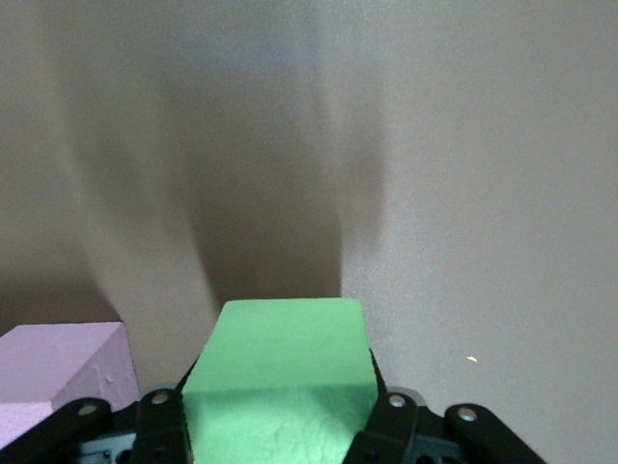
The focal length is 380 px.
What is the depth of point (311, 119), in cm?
17.3
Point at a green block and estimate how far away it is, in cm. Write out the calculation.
Location: (280, 389)
Edges: (187, 381), (376, 381)
Size in pixels = 376 - 187 = 189 px
Physical size ≈ 5.7 cm
Depth = focal length * physical size / size in pixels = 380 * 5.7 / 189 = 11.5 cm
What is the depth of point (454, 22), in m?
0.160
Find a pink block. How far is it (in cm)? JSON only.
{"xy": [54, 364], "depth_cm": 17.0}
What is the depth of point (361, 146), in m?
0.176
